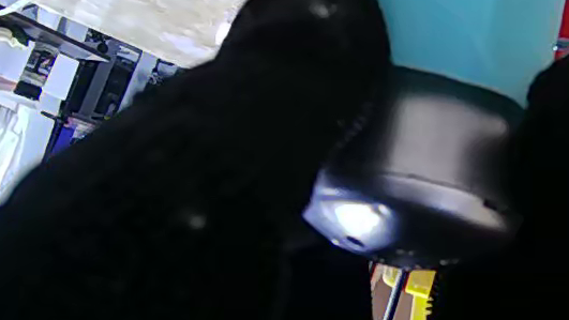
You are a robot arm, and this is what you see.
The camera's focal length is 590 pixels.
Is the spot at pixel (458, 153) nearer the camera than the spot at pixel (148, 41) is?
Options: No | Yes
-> Yes
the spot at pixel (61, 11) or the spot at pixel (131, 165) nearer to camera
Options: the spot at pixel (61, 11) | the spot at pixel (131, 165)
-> the spot at pixel (131, 165)
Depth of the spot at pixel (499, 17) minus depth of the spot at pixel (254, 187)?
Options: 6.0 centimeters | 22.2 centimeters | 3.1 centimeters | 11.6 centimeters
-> 3.1 centimeters
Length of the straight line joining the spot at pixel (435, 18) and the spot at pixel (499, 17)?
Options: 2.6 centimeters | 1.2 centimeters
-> 1.2 centimeters
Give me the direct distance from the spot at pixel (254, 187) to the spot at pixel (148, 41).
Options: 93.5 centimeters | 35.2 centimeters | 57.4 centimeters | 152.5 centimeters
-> 57.4 centimeters
